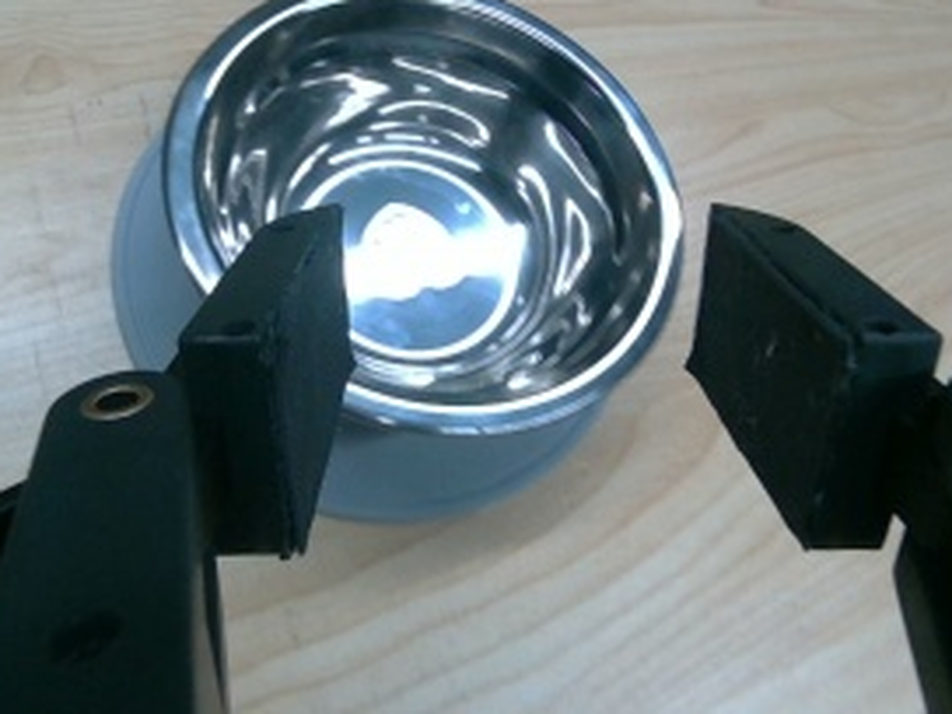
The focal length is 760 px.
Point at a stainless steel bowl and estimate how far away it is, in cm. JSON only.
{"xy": [390, 99], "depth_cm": 23.7}
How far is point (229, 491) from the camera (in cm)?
8.2
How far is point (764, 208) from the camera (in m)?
0.296
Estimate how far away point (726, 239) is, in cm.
10.3
